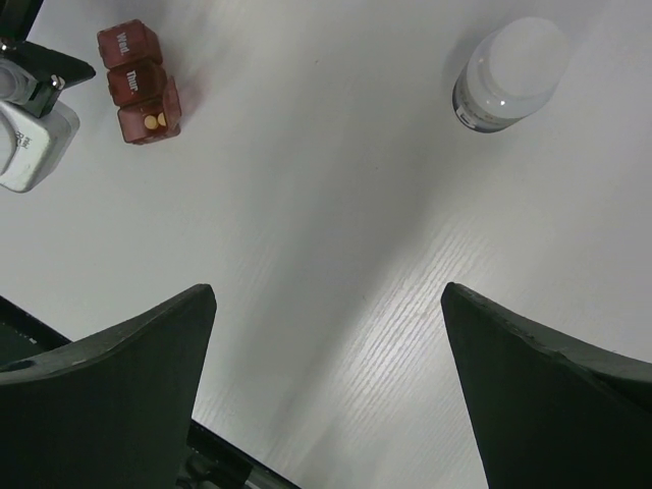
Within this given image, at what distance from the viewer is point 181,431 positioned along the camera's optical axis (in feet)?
0.389

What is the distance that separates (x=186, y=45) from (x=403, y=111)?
0.582ft

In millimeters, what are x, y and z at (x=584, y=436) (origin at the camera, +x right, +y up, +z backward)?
(43, -32, -67)

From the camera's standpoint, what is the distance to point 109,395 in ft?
0.264

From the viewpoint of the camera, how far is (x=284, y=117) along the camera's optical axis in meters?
0.305

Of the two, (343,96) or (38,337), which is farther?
(38,337)

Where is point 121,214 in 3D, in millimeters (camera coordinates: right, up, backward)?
(-177, 28, -336)

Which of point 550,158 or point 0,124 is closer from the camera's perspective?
point 0,124

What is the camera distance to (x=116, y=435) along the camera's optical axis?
83 mm

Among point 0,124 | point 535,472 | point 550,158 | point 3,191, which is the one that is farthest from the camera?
point 3,191

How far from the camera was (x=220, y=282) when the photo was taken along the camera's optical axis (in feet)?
1.085

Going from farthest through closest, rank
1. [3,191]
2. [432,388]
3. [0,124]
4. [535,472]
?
1. [3,191]
2. [432,388]
3. [0,124]
4. [535,472]

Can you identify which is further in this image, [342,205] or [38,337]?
[38,337]

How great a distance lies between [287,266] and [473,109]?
17.5 centimetres

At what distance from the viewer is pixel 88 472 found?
0.076m

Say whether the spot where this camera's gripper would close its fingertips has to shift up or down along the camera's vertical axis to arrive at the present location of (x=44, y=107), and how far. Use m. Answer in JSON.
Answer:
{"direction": "up", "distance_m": 0.074}

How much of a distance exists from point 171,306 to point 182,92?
0.827 ft

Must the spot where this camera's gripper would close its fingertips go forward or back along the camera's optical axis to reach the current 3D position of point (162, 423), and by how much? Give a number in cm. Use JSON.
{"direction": "back", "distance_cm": 4.5}

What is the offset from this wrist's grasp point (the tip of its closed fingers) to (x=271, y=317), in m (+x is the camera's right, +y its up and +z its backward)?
(-0.047, -0.041, -0.178)

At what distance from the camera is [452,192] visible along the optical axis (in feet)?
0.964

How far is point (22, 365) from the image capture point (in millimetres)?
78

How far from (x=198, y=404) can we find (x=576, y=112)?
1.240 feet

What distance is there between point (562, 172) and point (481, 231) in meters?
0.069

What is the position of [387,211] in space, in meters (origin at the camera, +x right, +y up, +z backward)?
(0.043, 0.027, -0.303)

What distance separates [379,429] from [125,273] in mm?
253

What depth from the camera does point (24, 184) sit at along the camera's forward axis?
0.559 ft

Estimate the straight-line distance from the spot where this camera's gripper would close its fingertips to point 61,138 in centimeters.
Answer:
13.2
